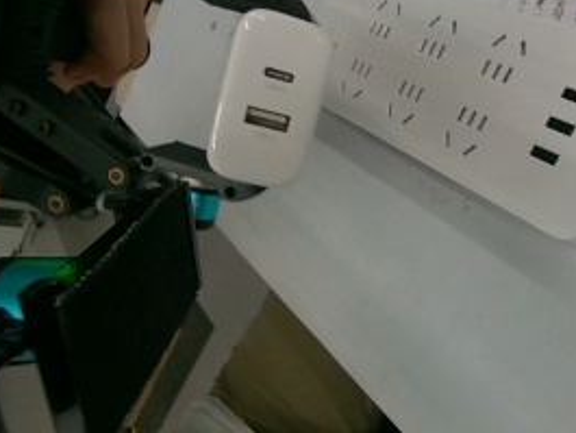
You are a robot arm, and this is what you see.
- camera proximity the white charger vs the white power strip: the white charger
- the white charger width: 2.7 centimetres
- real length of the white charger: 4.5 centimetres
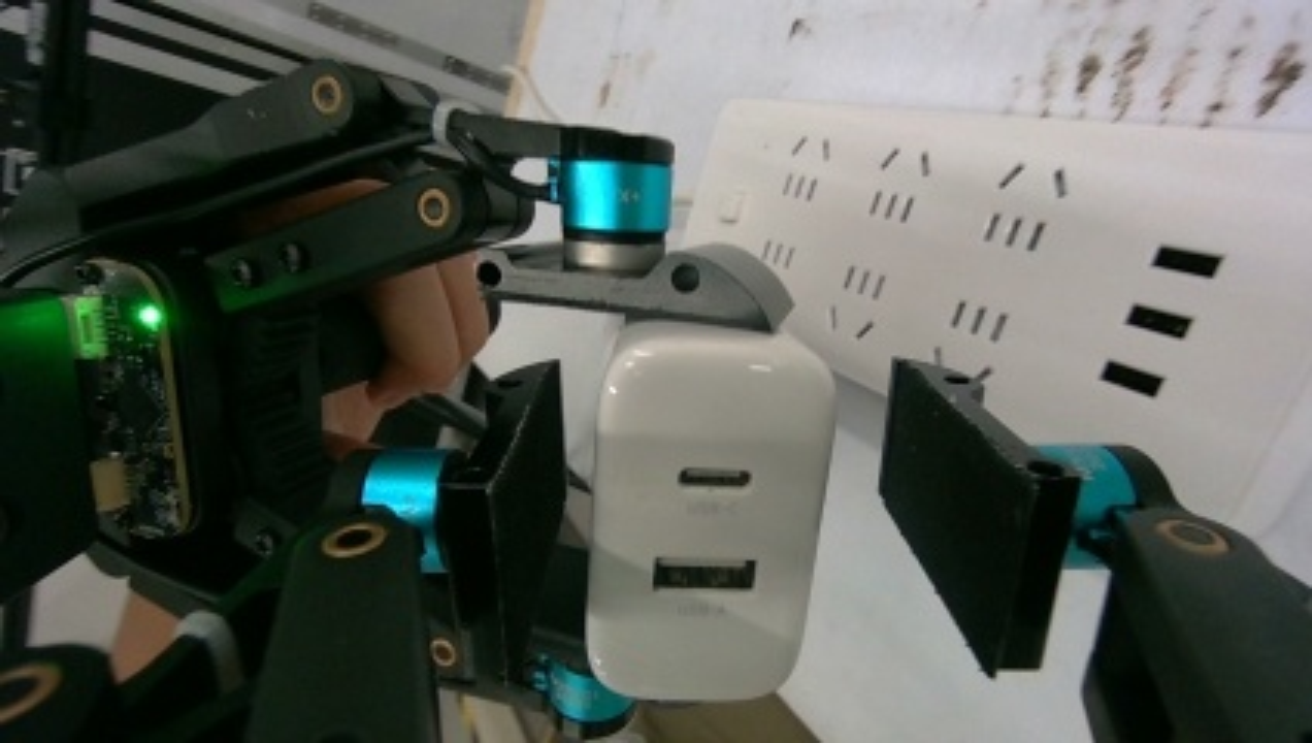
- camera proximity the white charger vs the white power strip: the white charger
